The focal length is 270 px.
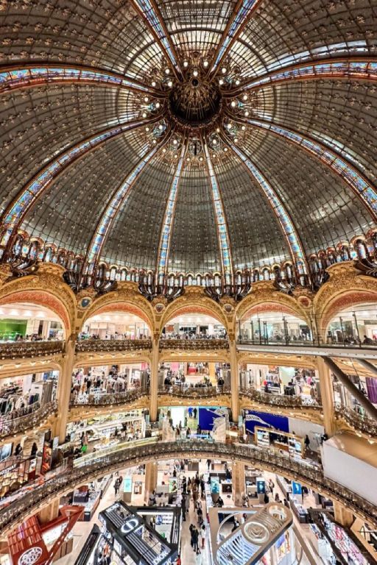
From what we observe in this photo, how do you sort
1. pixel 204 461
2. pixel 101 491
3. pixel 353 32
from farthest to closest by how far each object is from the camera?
1. pixel 204 461
2. pixel 101 491
3. pixel 353 32

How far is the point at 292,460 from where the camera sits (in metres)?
21.9

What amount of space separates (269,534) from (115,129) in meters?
28.5

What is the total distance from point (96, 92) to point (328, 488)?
106 ft

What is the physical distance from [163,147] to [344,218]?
17.4 metres

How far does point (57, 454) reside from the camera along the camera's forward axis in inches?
856

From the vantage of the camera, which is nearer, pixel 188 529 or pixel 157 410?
pixel 188 529

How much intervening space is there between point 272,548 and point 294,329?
1727 cm

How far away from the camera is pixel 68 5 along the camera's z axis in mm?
12852

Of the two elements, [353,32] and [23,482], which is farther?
[23,482]

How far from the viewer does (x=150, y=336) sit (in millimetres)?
29469

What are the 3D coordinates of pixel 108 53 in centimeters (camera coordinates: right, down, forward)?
(-490, -1407, 1631)

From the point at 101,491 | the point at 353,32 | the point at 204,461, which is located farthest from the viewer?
the point at 204,461

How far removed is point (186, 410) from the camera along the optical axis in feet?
102

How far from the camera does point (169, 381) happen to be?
30.3 m

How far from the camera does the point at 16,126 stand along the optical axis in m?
16.9

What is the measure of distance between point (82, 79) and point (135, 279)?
18166 mm

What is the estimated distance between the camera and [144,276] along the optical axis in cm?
3025

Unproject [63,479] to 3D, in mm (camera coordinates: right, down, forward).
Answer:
(-9109, 14375, 19406)

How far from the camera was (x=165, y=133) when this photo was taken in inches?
918

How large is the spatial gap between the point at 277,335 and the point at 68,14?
24.7 m

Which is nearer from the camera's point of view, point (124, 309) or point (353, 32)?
point (353, 32)

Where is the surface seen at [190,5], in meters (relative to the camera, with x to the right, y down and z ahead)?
(0.10, -15.51, 14.88)
